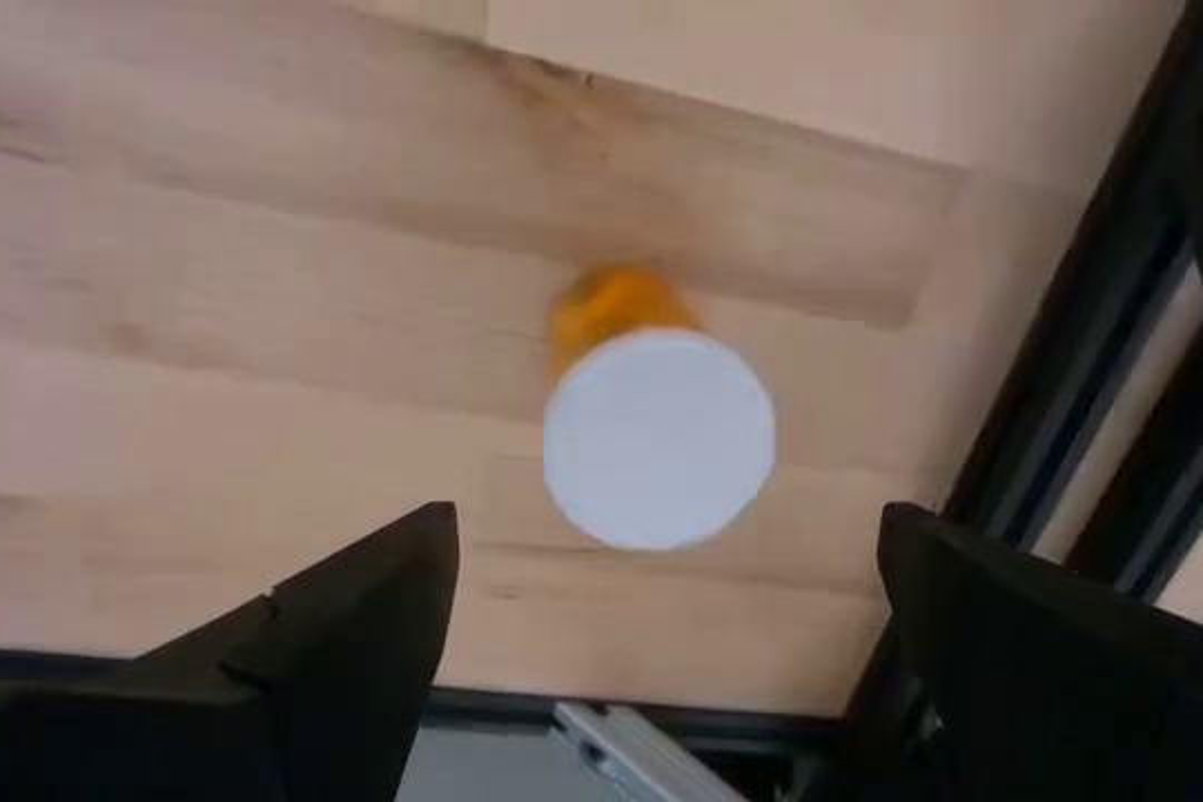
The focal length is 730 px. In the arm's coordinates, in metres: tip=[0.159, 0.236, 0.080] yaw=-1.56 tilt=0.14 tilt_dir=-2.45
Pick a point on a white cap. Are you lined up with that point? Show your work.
White cap: at (662, 408)
Where the gripper would land: (652, 438)
Error right in the picture ≈ 0.002 m
Error up in the picture ≈ 0.005 m
Picture right, in the arm's axes = (cos(yaw), sin(yaw)) = (cos(-1.56), sin(-1.56)) = (0.011, -1.000)
Picture up, in the arm's axes = (-sin(yaw), cos(yaw)) = (1.000, 0.011)
Move = error right × picture right + error up × picture up = 0.002 × (0.011, -1.000) + 0.005 × (1.000, 0.011) = (0.005, -0.002) m
Target = tip + move = (0.159, 0.236) + (0.005, -0.002) = (0.164, 0.234) m
Distance to move = √(0.005² + (-0.002)²) = 0.005 m
Lined up (within 0.02 m)? 0.005 < 0.02, so yes
